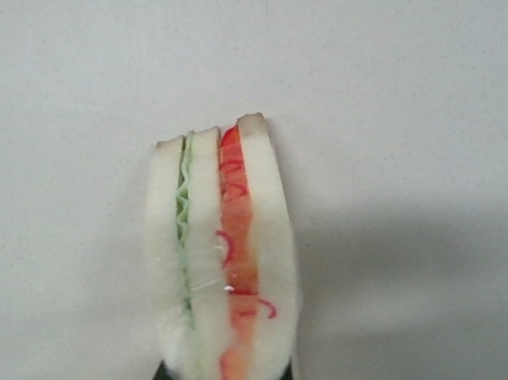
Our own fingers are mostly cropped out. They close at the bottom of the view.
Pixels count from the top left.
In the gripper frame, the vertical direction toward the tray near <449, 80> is up.
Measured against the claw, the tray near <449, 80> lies right.
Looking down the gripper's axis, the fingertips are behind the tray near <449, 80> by 5.2cm.
